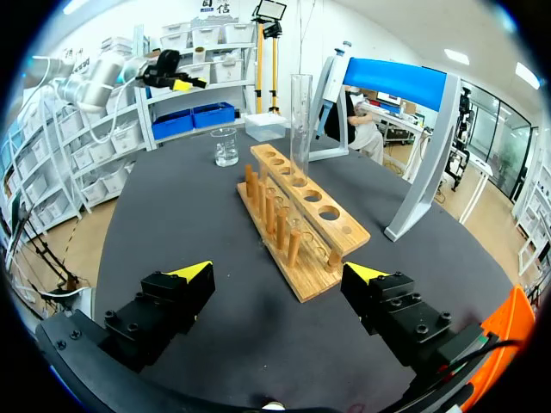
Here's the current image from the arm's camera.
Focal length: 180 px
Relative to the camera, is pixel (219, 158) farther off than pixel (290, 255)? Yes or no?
yes
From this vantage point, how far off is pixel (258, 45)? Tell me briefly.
Maybe 1.235m.
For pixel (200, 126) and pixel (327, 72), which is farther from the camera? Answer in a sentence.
Pixel (200, 126) sits farther back.
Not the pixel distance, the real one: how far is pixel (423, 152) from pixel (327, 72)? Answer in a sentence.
It comes to 1.610m.
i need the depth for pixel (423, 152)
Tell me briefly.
Around 1.291m.
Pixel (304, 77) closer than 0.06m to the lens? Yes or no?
no
